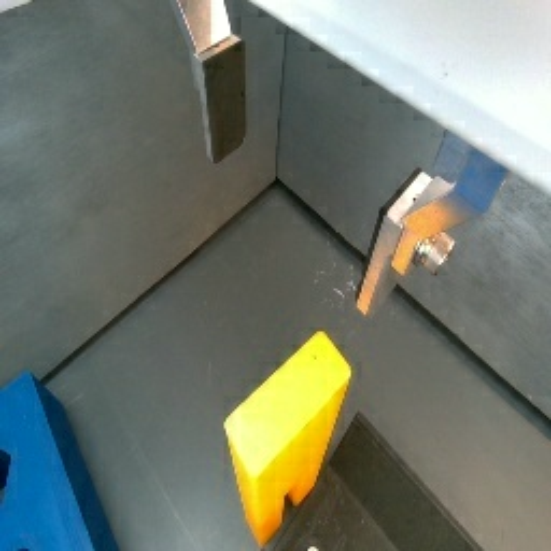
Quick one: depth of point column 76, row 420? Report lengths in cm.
28.2 cm
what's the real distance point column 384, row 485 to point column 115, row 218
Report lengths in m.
0.285 m
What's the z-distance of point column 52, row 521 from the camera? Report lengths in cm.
20.3 cm
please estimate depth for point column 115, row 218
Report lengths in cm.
31.7 cm
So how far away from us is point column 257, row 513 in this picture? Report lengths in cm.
16.3 cm
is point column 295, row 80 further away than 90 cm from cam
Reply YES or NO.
NO
